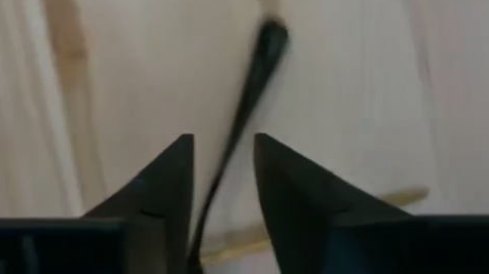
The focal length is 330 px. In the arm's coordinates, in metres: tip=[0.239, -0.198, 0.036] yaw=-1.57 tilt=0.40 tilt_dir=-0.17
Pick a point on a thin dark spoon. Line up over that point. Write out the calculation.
Thin dark spoon: pixel (251, 100)
Going straight down, the gripper lands at: (210, 136)
Offset right in the image ≈ 0.019 m
Offset up in the image ≈ 0.017 m
Image right, in the arm's axes = (cos(yaw), sin(yaw)) = (cos(-1.57), sin(-1.57)) = (0.001, -1.000)
Image up, in the arm's axes = (-sin(yaw), cos(yaw)) = (1.000, 0.001)
Move = offset right × image right + offset up × image up = 0.019 × (0.001, -1.000) + 0.017 × (1.000, 0.001) = (0.017, -0.019) m
Goal = tip + move = (0.239, -0.198) + (0.017, -0.019) = (0.256, -0.217) m
Distance to move = √(0.017² + (-0.019)²) = 0.025 m
Lined up before moving (within 0.02 m)? 0.025 ≥ 0.02, so no
